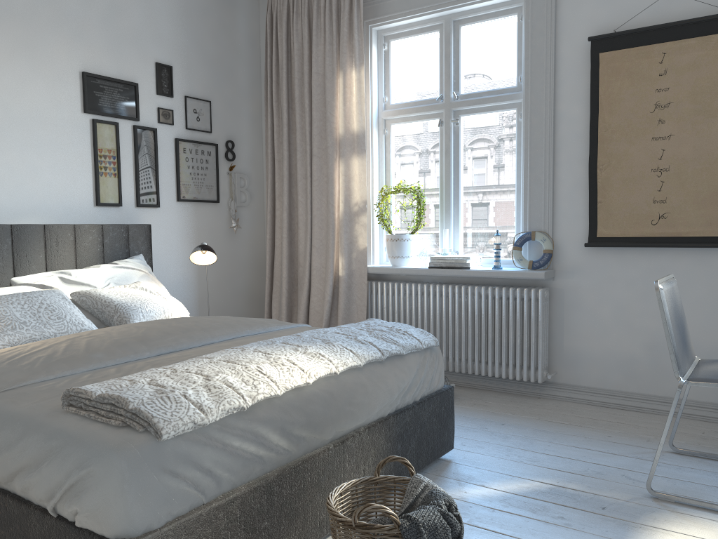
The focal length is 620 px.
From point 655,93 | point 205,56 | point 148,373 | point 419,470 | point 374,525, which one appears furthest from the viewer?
point 205,56

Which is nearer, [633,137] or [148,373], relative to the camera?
[148,373]

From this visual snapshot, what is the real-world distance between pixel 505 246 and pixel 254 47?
96.0 inches

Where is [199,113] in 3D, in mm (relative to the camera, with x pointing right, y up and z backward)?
(-1096, 1151, -4273)

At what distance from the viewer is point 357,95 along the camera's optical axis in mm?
3999

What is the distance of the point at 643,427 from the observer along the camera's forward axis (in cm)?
310

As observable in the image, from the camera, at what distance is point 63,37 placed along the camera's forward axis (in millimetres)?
3463

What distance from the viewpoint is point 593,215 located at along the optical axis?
344 cm

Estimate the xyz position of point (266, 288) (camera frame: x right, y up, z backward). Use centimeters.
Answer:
(-67, -6, -445)

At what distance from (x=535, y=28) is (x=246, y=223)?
2.40 metres

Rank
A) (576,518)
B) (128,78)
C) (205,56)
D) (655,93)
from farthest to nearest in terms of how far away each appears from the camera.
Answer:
(205,56)
(128,78)
(655,93)
(576,518)

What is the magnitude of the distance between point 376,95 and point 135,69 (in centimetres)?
155

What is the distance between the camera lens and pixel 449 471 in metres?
2.56

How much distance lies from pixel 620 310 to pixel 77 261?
300cm

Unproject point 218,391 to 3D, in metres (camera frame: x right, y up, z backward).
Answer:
(-0.37, -0.30, -1.66)

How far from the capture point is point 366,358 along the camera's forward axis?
7.09ft

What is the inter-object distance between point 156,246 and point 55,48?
1.27 metres

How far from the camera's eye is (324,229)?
4229mm

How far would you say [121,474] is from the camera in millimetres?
1379

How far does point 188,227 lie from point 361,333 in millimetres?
2257

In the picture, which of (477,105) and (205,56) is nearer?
(477,105)

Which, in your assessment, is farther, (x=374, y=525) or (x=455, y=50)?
(x=455, y=50)

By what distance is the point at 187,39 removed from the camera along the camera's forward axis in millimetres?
4173
